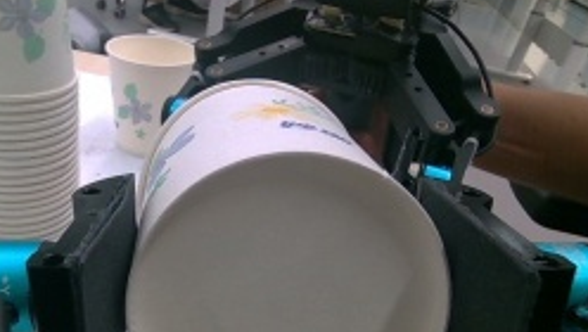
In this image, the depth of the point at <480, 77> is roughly 21.5 cm.
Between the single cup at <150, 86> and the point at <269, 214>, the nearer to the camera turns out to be the point at <269, 214>.
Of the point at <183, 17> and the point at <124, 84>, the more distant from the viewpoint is the point at <183, 17>.
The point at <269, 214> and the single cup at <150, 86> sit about 30.9 cm from each other.
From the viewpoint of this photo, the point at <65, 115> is 27.3 cm away.
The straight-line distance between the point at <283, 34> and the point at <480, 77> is 8.7 cm.
